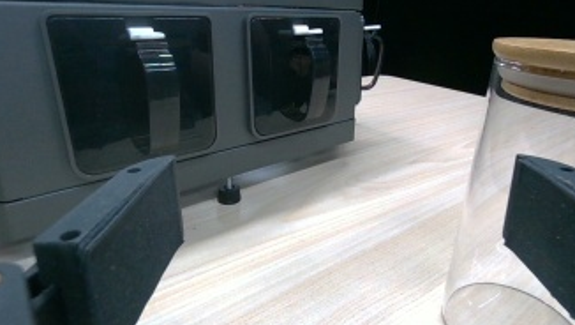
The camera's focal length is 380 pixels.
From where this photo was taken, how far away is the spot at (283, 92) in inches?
10.5 inches.
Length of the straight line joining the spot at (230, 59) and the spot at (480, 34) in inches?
47.4 inches.
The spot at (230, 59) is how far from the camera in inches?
9.4 inches.
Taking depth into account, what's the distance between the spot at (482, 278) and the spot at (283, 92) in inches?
6.8 inches.
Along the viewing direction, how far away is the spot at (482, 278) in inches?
5.7 inches.
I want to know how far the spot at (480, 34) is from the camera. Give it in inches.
46.5 inches.
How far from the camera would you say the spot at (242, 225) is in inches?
10.0 inches.
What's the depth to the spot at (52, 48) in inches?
7.1 inches.
